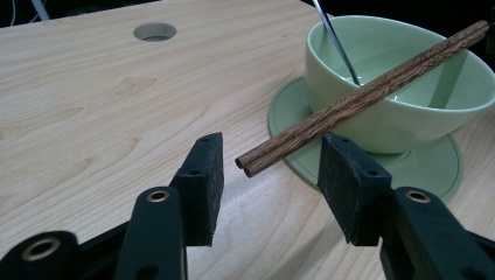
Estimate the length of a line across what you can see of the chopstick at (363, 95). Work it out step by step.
True span ≈ 1.0 cm
Endpoints: (358, 88), (369, 105)
Span in the image = √((369 − 358)² + (105 − 88)²) = 20 px
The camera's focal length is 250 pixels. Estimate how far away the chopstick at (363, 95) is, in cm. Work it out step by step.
Distance = focal length × true span / span in the image = 250 × 1.0 / 20 = 12.5 cm
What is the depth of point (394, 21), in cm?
20.9
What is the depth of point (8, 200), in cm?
15.1
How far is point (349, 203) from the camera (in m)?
0.077
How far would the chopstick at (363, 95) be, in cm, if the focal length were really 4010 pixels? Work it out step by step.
Distance = focal length × true span / span in the image = 4010 × 1.0 / 20 = 200.5 cm
